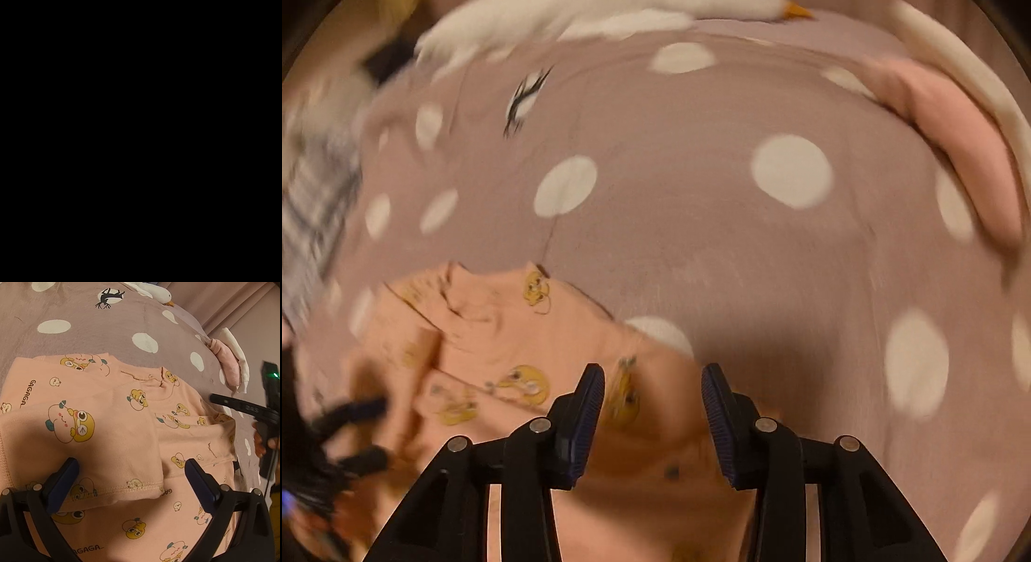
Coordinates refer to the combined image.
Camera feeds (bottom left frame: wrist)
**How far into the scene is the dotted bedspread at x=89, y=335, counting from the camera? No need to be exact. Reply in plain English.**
The picture puts the dotted bedspread at x=89, y=335 at a depth of 18 centimetres.

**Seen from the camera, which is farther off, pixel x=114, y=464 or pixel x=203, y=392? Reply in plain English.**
Checking pixel x=114, y=464 against pixel x=203, y=392, the farther from the camera turns out to be pixel x=203, y=392.

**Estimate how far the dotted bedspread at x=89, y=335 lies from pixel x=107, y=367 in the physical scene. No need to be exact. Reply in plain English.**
The straight-line distance between pixel x=107, y=367 and the dotted bedspread at x=89, y=335 is 9 centimetres.

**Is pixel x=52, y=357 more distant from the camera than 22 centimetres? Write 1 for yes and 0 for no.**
0

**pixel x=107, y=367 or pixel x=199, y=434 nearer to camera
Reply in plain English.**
In the depth comparison of pixel x=107, y=367 and pixel x=199, y=434, the closer one is pixel x=107, y=367.

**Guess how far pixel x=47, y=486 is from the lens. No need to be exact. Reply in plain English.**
Pixel x=47, y=486 appears at a camera distance of 6 centimetres.

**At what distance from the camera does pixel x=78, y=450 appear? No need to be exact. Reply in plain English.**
The camera depth at pixel x=78, y=450 is 10 centimetres.

